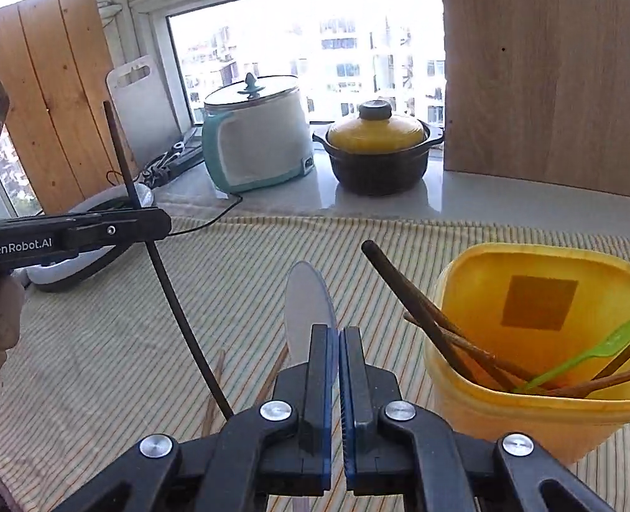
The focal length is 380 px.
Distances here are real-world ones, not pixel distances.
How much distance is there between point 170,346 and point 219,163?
292 millimetres

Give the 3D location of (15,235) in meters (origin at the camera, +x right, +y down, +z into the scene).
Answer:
(-0.129, -0.007, 0.128)

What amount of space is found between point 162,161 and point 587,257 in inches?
30.65

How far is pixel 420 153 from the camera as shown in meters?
0.510

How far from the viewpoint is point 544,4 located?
0.371 meters

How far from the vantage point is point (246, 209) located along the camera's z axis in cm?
57.0

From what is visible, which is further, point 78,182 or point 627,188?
point 78,182

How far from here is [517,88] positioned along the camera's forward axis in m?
0.463

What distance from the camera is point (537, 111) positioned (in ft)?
1.538

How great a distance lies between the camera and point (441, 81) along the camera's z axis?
604 mm

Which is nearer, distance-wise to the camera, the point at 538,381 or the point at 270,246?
the point at 538,381

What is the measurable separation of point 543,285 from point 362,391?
19.8 cm

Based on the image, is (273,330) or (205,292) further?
(205,292)

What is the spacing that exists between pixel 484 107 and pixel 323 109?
1.111 feet

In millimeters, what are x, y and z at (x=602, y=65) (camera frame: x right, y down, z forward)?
(410, -266, 379)

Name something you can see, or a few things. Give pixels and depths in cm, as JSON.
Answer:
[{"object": "white plastic spoon", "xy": [306, 298], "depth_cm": 14.7}, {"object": "green plastic fork", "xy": [582, 354], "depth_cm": 19.6}]

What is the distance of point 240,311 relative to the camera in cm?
40.8

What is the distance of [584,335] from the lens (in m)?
0.228
